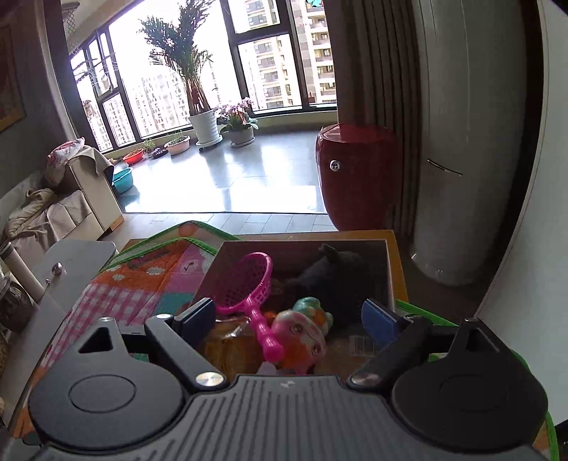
**Question:** Find the dark plush toy and give the pixel. (Use 'none' if it's out of view.)
**Answer:** column 333, row 273

**Question:** Of the spot at column 162, row 75 and the spot at column 289, row 185, which has the smaller depth?
**Answer:** the spot at column 289, row 185

